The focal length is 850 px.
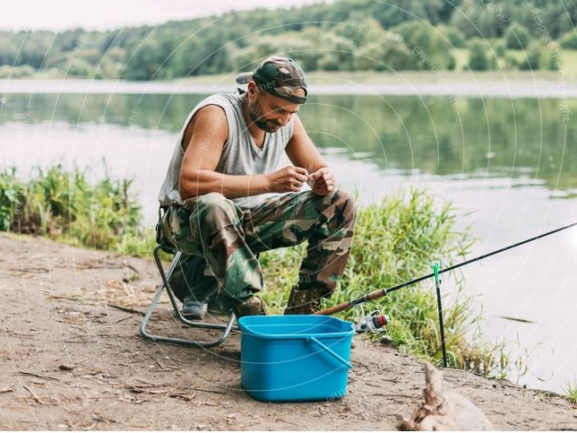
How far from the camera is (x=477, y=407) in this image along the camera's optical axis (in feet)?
9.67

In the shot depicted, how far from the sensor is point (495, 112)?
35.8ft

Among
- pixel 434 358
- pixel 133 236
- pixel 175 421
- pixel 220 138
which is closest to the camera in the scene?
pixel 175 421

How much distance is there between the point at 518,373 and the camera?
12.4ft

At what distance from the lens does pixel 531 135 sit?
369 inches

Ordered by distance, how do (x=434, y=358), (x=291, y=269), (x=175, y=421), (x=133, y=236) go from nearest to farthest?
(x=175, y=421), (x=434, y=358), (x=291, y=269), (x=133, y=236)

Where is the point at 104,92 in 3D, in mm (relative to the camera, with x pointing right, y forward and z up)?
(-2276, 10580, 1529)

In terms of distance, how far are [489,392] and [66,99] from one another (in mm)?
9596

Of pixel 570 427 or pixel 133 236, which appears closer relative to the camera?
pixel 570 427

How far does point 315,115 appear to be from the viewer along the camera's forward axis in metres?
7.62

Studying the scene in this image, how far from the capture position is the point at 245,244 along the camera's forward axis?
126 inches

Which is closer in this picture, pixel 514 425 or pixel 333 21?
pixel 514 425

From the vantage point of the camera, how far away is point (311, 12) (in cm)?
512

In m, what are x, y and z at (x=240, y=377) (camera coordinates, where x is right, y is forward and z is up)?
(-0.17, 3.10, -0.58)

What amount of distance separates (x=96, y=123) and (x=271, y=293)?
4.99 m

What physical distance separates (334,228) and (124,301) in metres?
1.25

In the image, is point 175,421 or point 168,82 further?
point 168,82

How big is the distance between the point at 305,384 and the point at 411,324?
4.31 feet

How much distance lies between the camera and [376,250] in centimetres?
454

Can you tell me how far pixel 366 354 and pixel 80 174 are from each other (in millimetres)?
2970

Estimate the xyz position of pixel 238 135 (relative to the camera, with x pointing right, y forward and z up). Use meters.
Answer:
(-0.19, 3.33, 0.31)

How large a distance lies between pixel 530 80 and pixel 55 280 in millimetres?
4357

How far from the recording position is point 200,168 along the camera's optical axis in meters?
3.17
